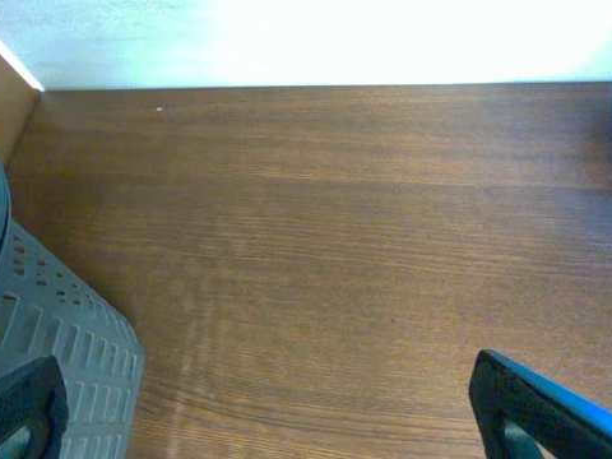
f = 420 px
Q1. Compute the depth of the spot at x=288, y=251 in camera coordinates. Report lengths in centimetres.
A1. Approximately 46.5 centimetres.

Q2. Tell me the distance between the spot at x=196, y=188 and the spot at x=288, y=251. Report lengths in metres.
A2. About 0.150 metres, straight-line.

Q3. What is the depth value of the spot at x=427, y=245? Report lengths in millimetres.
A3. Roughly 452 millimetres from the viewpoint.

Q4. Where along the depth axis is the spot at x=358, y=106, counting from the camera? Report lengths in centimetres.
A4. Roughly 54.3 centimetres.

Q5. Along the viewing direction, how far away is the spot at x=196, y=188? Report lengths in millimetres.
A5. Around 516 millimetres.

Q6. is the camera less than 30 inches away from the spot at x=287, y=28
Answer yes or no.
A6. yes

